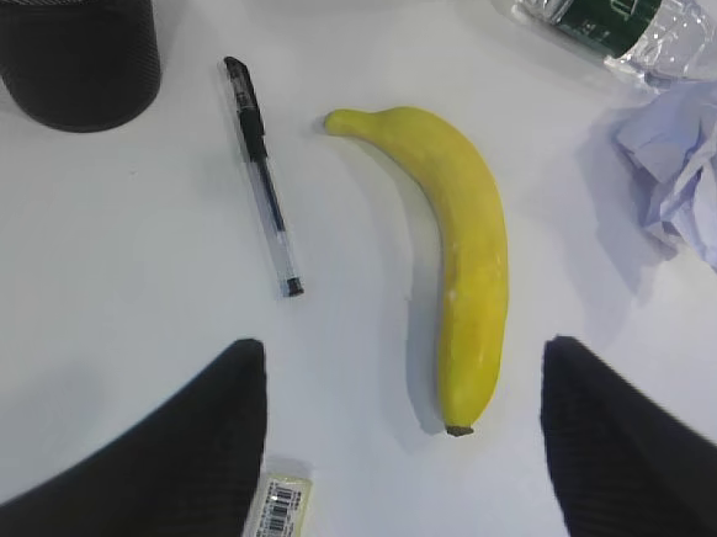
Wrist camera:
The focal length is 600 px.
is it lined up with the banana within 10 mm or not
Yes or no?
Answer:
No
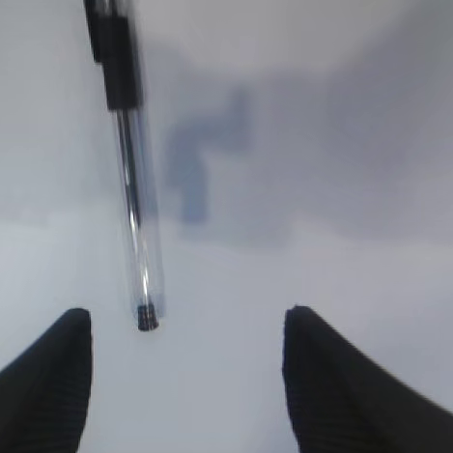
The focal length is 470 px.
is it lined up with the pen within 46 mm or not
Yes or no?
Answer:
No
